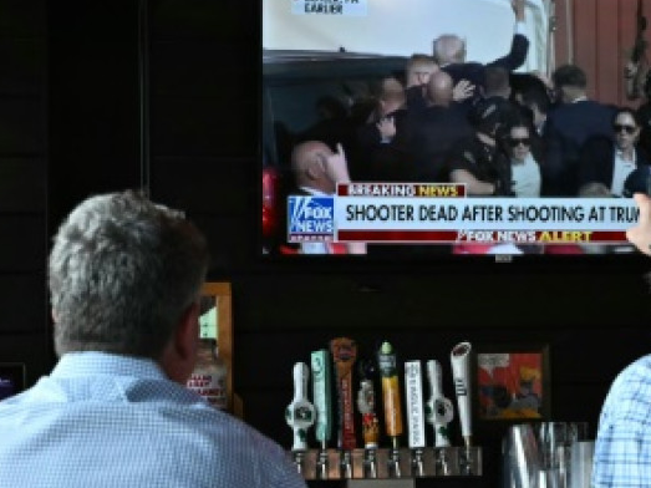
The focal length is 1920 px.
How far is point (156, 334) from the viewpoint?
7.34 ft

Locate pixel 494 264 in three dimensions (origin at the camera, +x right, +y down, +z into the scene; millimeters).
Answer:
(473, 57, 5361)

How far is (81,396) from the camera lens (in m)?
2.17

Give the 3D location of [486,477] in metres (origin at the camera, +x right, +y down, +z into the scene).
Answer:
(0.45, 0.65, 5.35)

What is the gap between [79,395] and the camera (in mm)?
2171

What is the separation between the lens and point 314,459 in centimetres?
511

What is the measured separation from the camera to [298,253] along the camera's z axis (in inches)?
206

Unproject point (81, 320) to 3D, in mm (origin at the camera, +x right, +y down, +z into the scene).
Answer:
(-280, 89, 2240)

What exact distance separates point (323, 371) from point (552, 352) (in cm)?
68

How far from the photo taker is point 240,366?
5.29 m

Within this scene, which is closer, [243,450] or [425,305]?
[243,450]

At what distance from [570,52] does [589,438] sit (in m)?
1.08

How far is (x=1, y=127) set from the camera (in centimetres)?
519

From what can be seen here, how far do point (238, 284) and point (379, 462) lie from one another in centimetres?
63

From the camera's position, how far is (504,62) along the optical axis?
531cm

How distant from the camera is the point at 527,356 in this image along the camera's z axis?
5.39 meters

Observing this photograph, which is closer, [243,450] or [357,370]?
[243,450]

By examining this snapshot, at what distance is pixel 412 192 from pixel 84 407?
3.17 m

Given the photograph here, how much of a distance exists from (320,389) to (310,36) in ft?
3.13

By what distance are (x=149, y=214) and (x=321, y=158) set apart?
2.98 m

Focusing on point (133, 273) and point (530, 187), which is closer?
point (133, 273)
